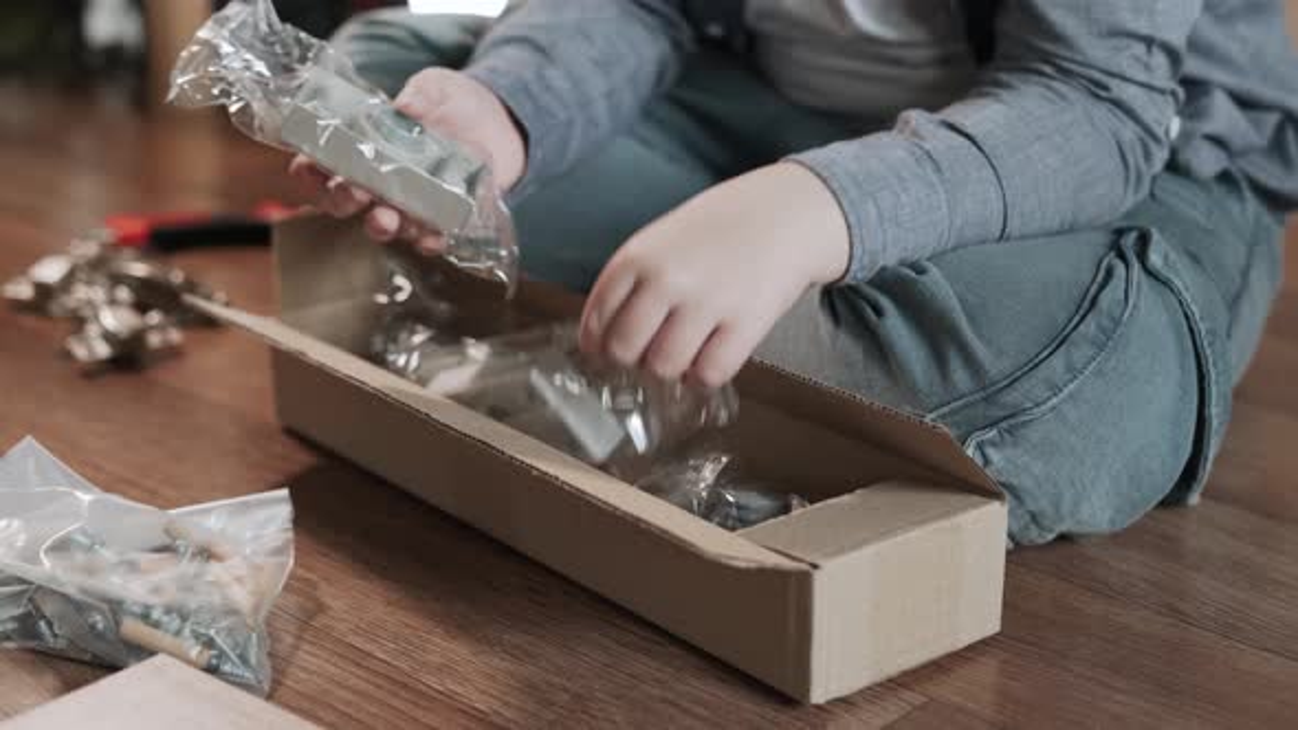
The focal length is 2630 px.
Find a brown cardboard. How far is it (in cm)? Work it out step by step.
Location: (641, 548)
Edges: (212, 311), (997, 614)
Size in pixels = √((997 − 212)² + (614 − 311)²) = 841 px
Real size ≈ 37.2 cm
Distance = focal length × real size ÷ size in pixels = 2630 × 37.2 ÷ 841 = 116.3 cm
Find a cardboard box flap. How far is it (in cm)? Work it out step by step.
Location: (513, 443)
Edges: (188, 297), (804, 570)
Size in pixels = √((804 − 188)² + (570 − 297)²) = 674 px
Real size ≈ 29.6 cm
Distance = focal length × real size ÷ size in pixels = 2630 × 29.6 ÷ 674 = 115.5 cm
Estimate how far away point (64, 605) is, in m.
1.132
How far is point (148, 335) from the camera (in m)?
1.540
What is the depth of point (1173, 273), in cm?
130.8
